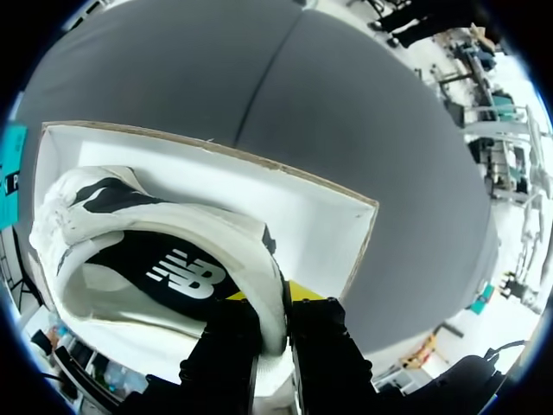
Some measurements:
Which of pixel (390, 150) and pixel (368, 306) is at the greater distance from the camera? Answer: The more distant is pixel (368, 306).
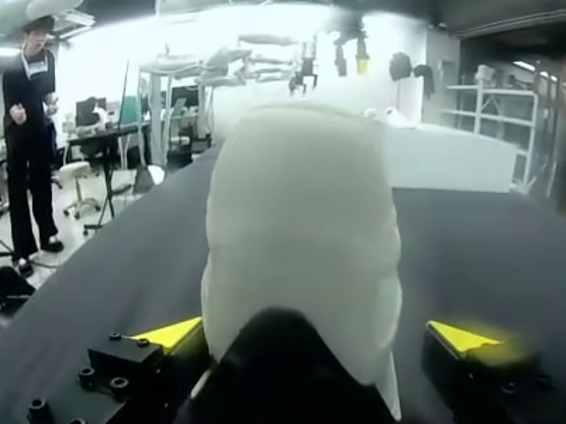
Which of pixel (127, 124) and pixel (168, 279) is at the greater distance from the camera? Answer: The more distant is pixel (127, 124).
